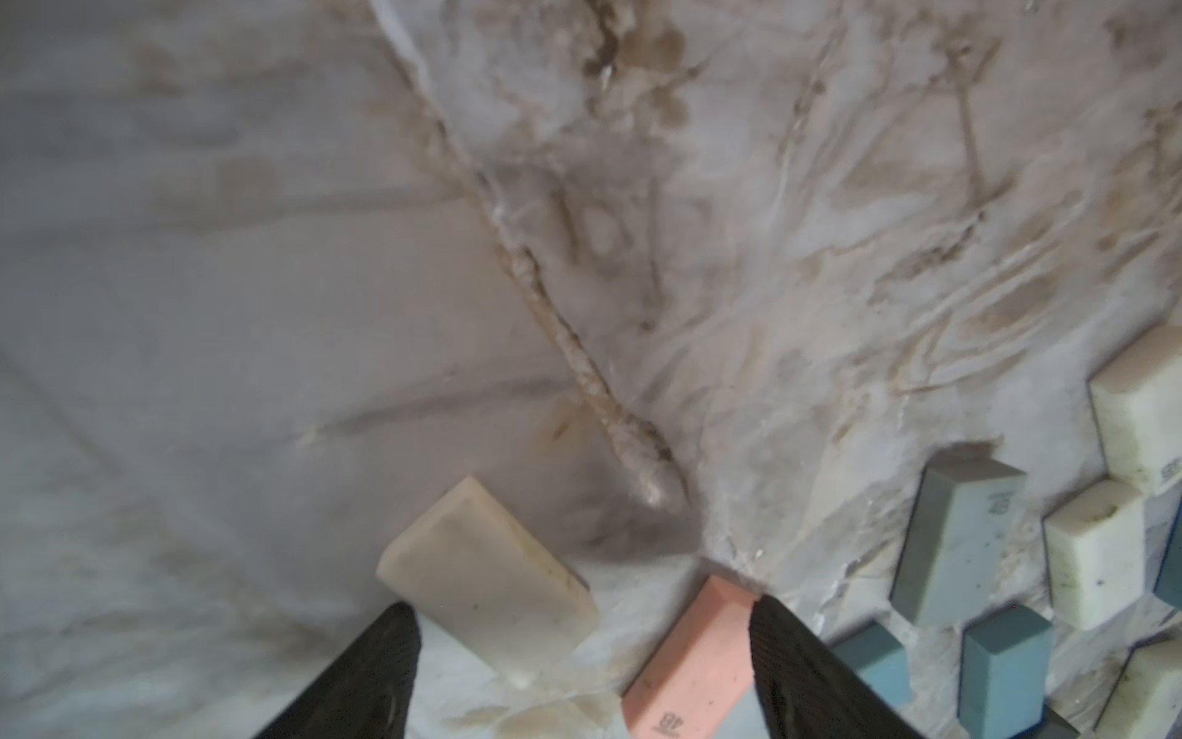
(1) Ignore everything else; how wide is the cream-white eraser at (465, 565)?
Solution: 26 millimeters.
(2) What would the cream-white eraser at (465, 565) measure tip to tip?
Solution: 47 millimeters.
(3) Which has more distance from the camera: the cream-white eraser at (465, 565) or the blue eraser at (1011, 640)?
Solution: The blue eraser.
